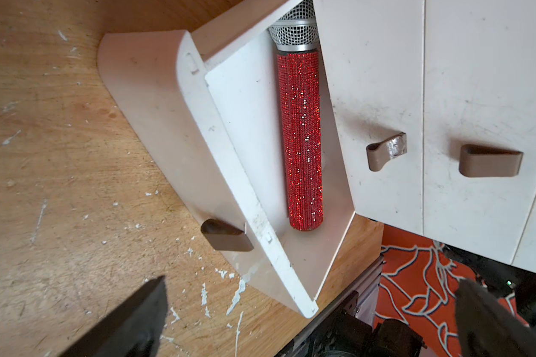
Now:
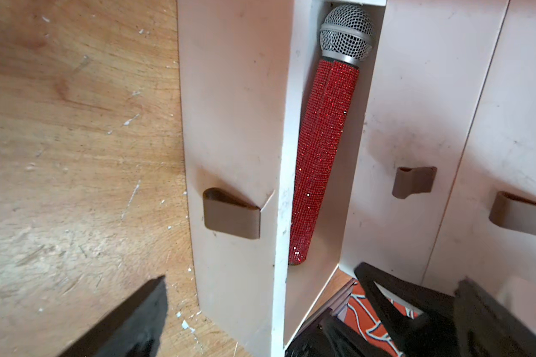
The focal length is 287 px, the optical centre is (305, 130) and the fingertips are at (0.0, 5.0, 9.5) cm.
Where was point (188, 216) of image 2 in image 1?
[127, 227]
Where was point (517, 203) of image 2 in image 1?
[478, 156]
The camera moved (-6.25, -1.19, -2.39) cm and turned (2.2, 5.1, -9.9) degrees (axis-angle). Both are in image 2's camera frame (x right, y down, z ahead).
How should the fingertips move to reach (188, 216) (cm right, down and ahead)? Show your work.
In image 1: (127, 227)
Lens distortion: small
Corrected for the turn = (127, 227) rotated by (-2.2, -5.1, 9.9) degrees = (70, 209)
Shift in x = 70 - 188 = -118 px
Pixels from centre = 70 - 305 = -235 px
Depth = (focal length * move right - pixels from centre * move ahead) / shift = (287 * (-6.25) - (-235) * (-2.39)) / (-118) = (-1793.75 - 561.65) / (-118) = -2355.4 / (-118) = 20.0 cm
Right of the camera ~ -8.2 cm
Down from the camera ~ 5.6 cm
Offset = (right, down, depth) - fingertips = (-8.2, 5.6, 20.0) - (0.0, 5.0, 9.5) = (-8.2, 0.6, 10.5) cm
Between the fingers? no
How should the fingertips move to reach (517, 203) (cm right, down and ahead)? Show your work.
In image 1: (478, 156)
Lens distortion: small
Corrected for the turn = (478, 156) rotated by (-2.2, -5.1, 9.9) degrees = (438, 192)
Shift in x = 438 - 517 = -79 px
Pixels from centre = 438 - 305 = 133 px
Depth = (focal length * move right - pixels from centre * move ahead) / shift = (287 * (-6.25) - 133 * (-2.39)) / (-79) = (-1793.75 - (-317.87)) / (-79) = -1475.88 / (-79) = 18.7 cm
Right of the camera ~ 13.9 cm
Down from the camera ~ 4.5 cm
Offset = (right, down, depth) - fingertips = (13.9, 4.5, 18.7) - (0.0, 5.0, 9.5) = (13.9, -0.5, 9.2) cm
Between the fingers? no
